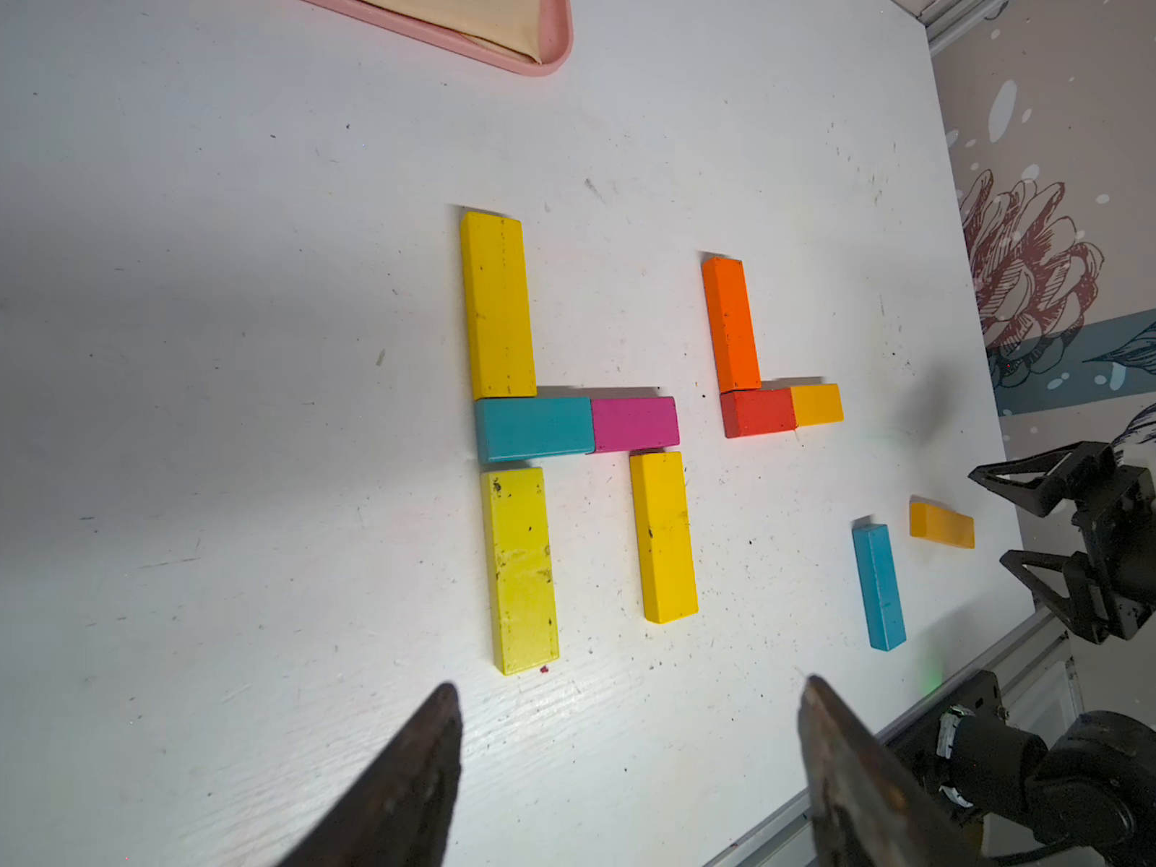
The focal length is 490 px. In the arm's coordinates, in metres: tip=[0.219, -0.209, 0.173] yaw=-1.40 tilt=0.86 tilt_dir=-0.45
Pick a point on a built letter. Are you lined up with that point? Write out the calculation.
Built letter: pixel (536, 429)
Going straight down, the gripper lands at: (436, 603)
Error right in the image: about 0.040 m
Error up in the image: about 0.077 m
Image right, in the arm's axes = (cos(yaw), sin(yaw)) = (cos(-1.40), sin(-1.40)) = (0.170, -0.985)
Image up, in the arm's axes = (-sin(yaw), cos(yaw)) = (0.985, 0.170)
Move = error right * image right + error up * image up = 0.040 * (0.170, -0.985) + 0.077 * (0.985, 0.170) = (0.083, -0.026) m
New position = tip + move = (0.219, -0.209) + (0.083, -0.026) = (0.302, -0.235) m
Distance to move = sqrt(0.083^2 + (-0.026)^2) = 0.087 m
Lined up (within 0.02 m)? 0.087 >= 0.02, so no
